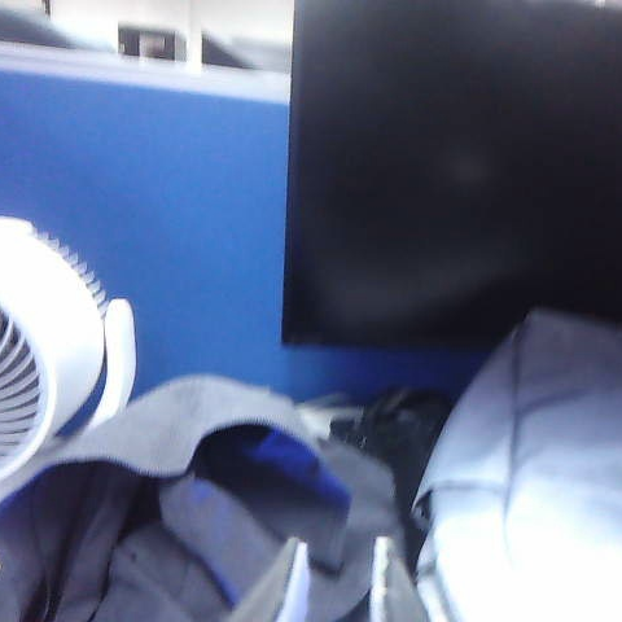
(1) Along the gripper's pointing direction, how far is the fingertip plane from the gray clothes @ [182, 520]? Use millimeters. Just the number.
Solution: 181
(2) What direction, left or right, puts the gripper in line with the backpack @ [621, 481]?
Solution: right
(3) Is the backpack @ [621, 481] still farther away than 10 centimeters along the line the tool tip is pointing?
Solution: yes
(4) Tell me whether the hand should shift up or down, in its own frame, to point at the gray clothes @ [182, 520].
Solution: down
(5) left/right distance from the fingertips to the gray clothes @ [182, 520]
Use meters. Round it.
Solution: left: 0.12
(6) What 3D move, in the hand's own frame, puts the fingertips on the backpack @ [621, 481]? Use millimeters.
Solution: right: 149, down: 197, forward: 214
